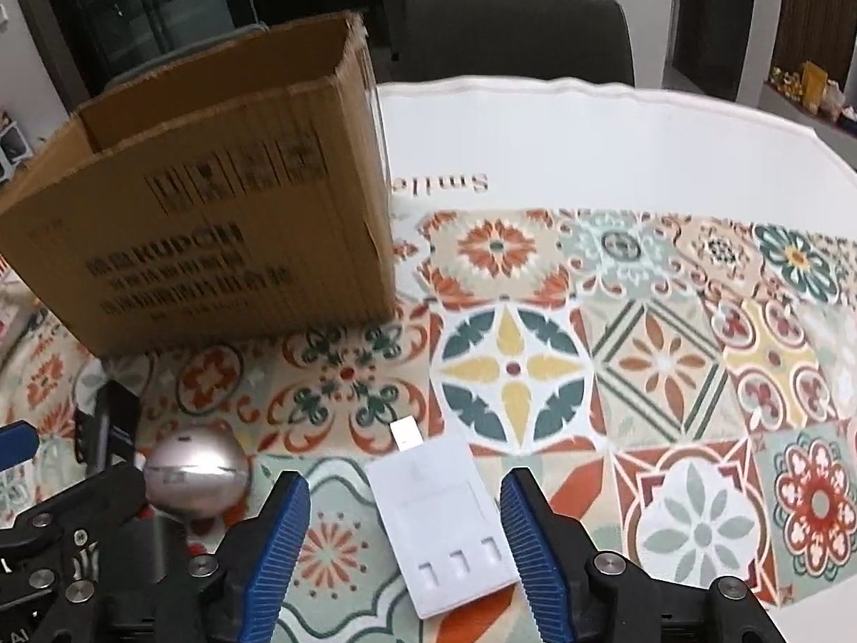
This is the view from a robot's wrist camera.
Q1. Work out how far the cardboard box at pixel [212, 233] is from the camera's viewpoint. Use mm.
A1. 189 mm.

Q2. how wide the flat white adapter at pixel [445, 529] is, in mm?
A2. 46 mm.

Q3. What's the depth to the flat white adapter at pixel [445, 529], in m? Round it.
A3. 0.17 m.

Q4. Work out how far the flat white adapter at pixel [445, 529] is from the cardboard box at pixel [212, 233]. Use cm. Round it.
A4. 17 cm.

